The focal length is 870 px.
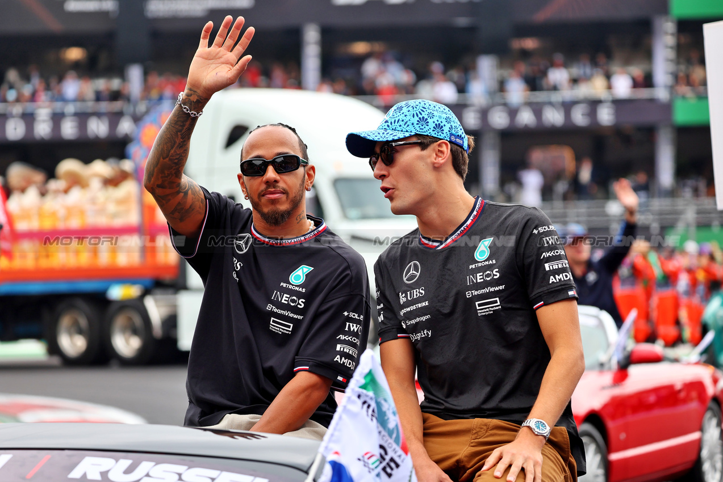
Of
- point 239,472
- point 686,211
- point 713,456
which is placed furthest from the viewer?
point 686,211

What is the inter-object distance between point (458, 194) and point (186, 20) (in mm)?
28035

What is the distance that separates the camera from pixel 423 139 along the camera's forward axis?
9.18 ft

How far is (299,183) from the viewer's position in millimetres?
3084

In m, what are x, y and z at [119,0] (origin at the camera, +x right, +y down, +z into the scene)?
(-8.03, -8.00, 28.91)

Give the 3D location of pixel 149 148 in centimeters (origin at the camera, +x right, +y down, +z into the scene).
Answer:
(-345, -151, 1416)

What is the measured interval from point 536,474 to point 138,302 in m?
12.4

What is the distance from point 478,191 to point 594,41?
922 cm

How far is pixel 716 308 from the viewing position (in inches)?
440

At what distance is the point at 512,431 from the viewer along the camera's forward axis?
260cm

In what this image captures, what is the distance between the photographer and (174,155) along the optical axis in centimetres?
299

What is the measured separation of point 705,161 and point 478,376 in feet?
101

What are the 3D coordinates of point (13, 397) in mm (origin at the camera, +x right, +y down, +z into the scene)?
(-2535, 1145, 6355)

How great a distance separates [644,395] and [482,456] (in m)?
3.55

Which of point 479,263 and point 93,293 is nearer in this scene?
point 479,263

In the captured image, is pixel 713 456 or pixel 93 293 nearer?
pixel 713 456

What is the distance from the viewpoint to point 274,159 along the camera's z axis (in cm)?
306

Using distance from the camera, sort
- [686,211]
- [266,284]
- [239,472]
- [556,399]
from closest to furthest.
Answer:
[239,472] → [556,399] → [266,284] → [686,211]

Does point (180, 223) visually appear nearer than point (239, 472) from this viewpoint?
No

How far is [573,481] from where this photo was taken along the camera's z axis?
2709 millimetres

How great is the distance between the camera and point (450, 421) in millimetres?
2701

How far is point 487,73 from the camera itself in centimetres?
2870

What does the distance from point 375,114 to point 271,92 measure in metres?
1.49
